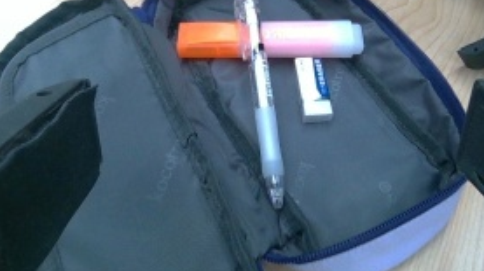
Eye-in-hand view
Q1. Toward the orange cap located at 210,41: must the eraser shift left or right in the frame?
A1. left

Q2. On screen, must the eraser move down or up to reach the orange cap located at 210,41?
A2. up

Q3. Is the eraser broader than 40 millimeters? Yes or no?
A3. No

